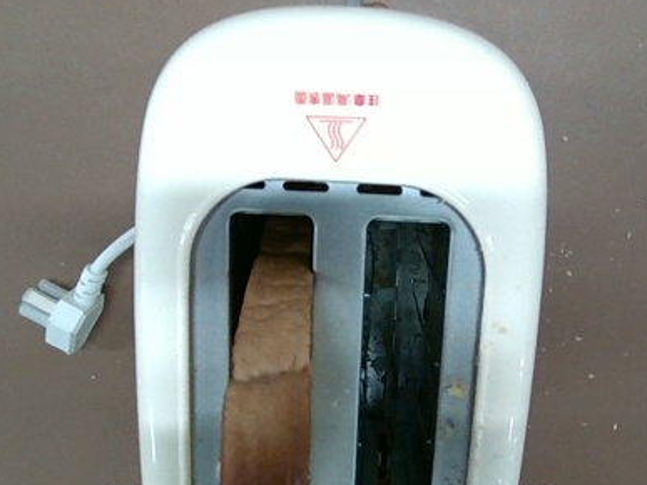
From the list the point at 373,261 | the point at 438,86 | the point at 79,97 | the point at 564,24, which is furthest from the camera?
the point at 79,97

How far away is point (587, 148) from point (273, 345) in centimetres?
24.6

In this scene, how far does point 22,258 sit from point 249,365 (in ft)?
0.859

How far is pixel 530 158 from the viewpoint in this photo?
0.185 meters

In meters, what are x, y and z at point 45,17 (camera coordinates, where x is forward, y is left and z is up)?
(0.343, 0.141, 0.115)

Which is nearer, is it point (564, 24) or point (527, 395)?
point (527, 395)

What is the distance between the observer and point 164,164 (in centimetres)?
19.1

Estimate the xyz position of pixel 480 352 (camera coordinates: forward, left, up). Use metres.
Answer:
(0.195, -0.048, -0.034)

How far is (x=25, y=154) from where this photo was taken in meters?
0.357

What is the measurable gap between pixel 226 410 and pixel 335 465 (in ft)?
0.277

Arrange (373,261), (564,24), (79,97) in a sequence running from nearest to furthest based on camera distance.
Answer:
1. (373,261)
2. (564,24)
3. (79,97)

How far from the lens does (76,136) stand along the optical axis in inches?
13.91

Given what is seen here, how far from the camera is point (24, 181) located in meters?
0.360

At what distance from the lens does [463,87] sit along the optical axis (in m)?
0.183

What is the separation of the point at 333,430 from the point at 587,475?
0.783 feet

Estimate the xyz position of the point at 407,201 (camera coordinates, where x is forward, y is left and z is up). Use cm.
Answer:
(19.2, -2.5, 1.2)

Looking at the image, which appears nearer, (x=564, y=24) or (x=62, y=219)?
(x=564, y=24)

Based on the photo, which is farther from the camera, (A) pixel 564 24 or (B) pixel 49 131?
(B) pixel 49 131

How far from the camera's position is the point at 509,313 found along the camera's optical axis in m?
0.193

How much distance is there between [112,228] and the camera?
0.361 m

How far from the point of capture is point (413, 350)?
0.214 meters

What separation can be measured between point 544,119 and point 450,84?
0.571 feet

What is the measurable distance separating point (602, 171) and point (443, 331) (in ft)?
0.626
